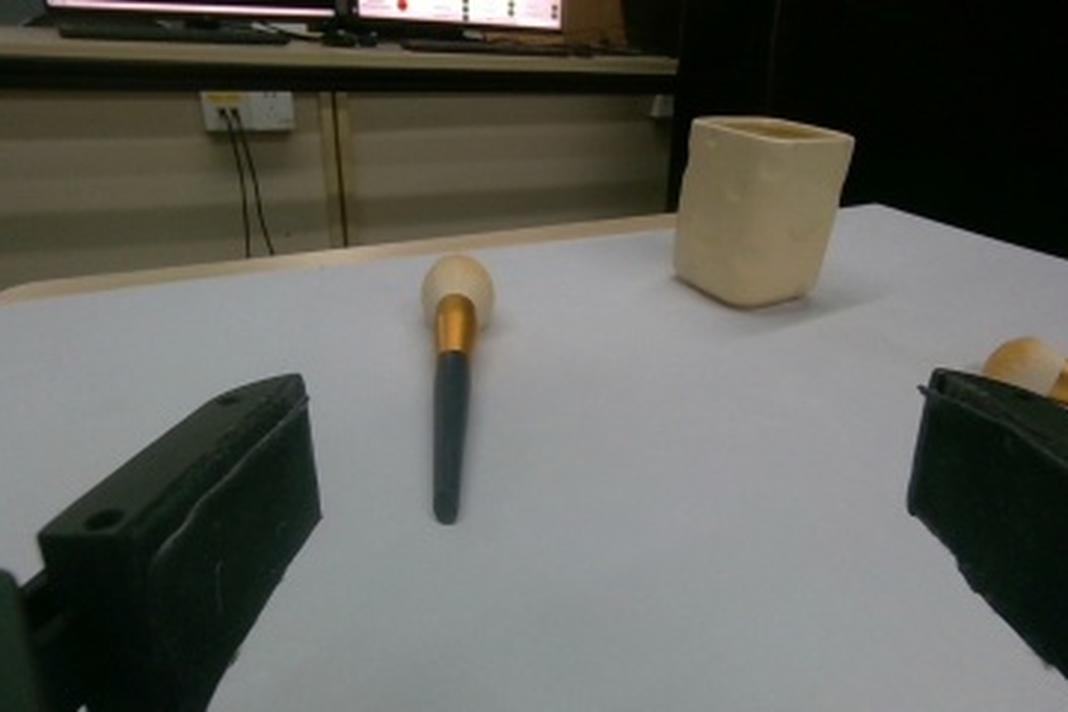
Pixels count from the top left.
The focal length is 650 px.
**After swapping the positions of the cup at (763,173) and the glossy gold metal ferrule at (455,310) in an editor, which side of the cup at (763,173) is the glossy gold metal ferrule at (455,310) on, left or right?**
Right

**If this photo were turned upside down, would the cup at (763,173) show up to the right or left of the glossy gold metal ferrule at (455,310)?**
Left

